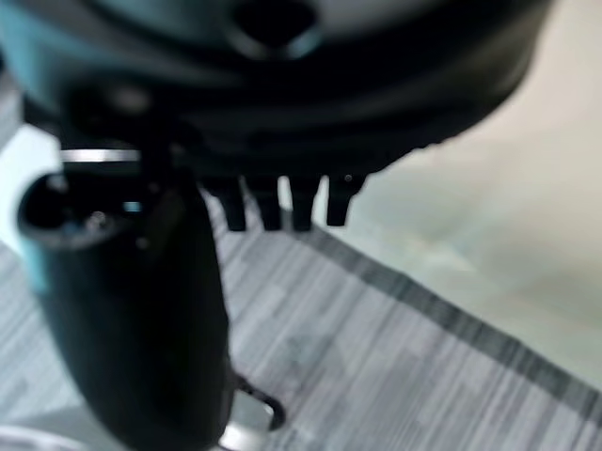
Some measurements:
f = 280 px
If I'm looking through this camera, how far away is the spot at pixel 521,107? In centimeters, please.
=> 22.5 centimeters
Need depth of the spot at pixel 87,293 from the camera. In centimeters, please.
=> 5.3 centimeters
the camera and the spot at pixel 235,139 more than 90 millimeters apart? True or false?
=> false
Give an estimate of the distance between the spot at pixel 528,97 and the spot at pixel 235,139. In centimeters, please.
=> 26.1 centimeters
